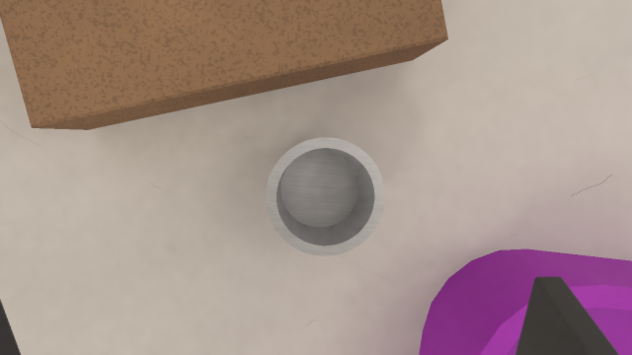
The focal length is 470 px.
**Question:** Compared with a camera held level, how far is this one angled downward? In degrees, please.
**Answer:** 84 deg

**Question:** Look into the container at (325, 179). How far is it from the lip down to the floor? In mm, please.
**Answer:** 23mm

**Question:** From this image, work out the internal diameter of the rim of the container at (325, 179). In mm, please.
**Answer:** 29mm

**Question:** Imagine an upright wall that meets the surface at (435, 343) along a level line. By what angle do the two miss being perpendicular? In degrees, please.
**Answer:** 90 deg

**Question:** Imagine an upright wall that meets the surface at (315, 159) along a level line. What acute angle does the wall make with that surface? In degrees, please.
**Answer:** 90 deg

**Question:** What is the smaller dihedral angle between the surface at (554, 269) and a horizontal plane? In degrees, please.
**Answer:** 90 deg

